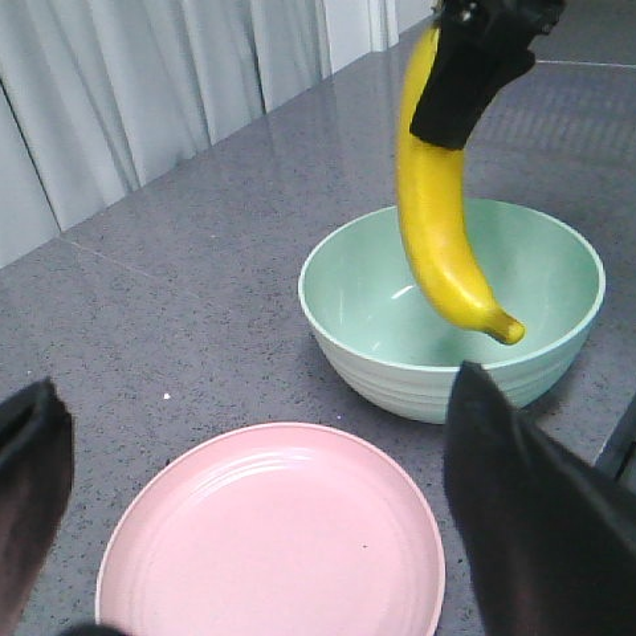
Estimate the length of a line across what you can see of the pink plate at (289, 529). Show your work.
Actual span: about 19.2 cm
Edges: (115, 529), (436, 529)
Apparent span = 436 - 115 = 321 px
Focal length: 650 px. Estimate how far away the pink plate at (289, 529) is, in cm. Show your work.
Distance = focal length * actual span / apparent span = 650 * 19.2 / 321 = 38.9 cm
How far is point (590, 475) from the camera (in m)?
0.083
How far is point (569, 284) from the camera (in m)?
0.450
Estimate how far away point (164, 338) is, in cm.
59.6
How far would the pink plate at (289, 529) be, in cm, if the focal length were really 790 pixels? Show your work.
Distance = focal length * actual span / apparent span = 790 * 19.2 / 321 = 47.3 cm
